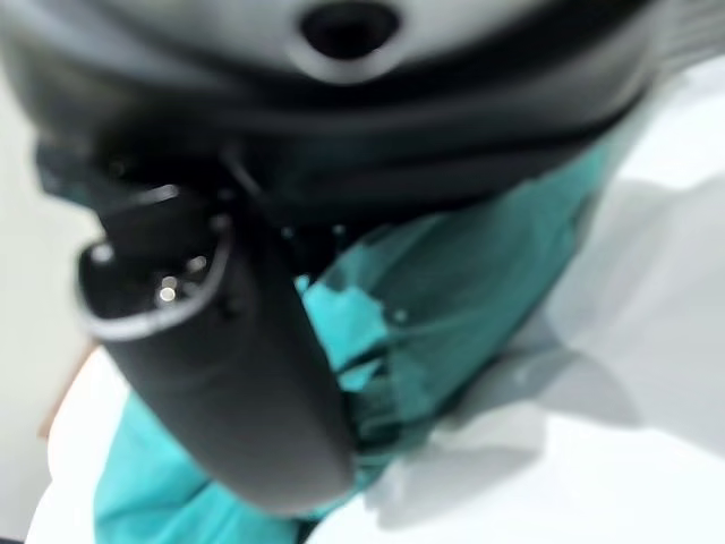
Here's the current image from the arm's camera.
Query: pixel 275,248 further than 1 inch from cam
Write 1 for yes and 0 for no.
Result: 1
Query: pixel 716,443 further than 8 inches from cam
Write 1 for yes and 0 for no.
Result: 0
Query: pixel 136,464 further than 9 inches from cam
Write 1 for yes and 0 for no.
Result: 0
Query: pixel 295,346 further than 6 inches from cam
Write 1 for yes and 0 for no.
Result: 0
